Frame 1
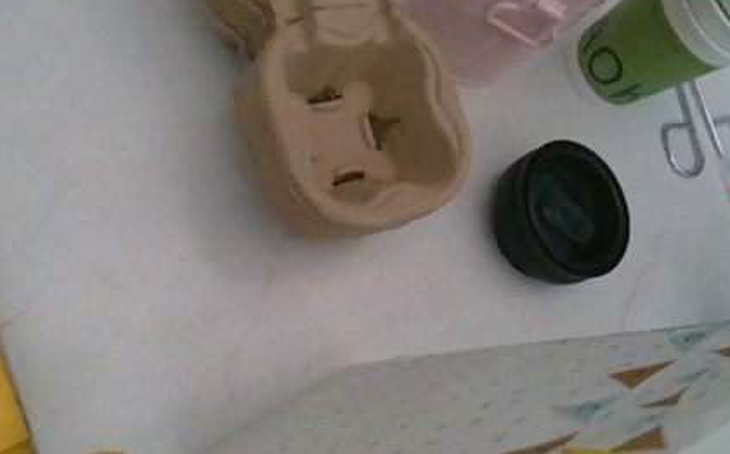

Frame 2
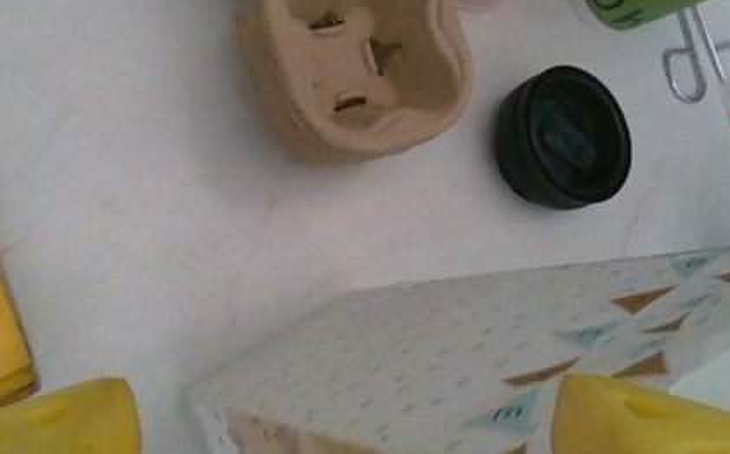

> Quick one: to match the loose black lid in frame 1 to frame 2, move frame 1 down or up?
up
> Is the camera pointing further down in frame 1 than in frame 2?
no
